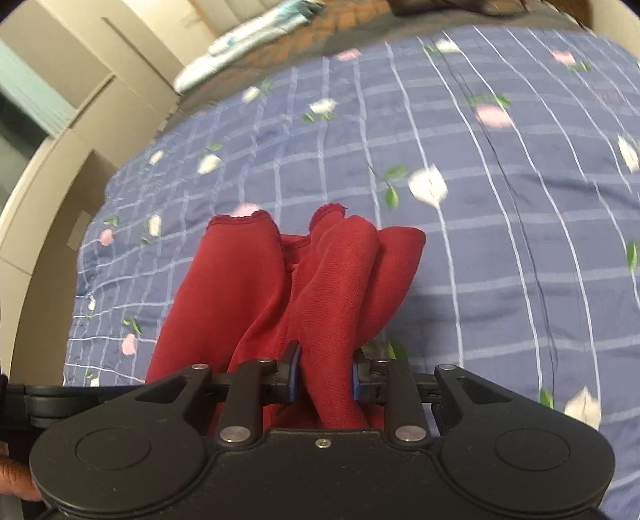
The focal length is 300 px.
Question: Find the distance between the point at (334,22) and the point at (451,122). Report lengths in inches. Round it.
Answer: 32 in

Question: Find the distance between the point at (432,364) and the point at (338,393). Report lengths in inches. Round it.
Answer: 7 in

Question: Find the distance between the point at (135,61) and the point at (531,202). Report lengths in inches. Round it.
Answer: 81 in

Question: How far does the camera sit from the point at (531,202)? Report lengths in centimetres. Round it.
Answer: 26 cm

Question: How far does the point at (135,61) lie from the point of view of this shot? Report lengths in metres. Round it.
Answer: 1.18 m

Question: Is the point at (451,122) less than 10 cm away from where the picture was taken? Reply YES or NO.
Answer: NO

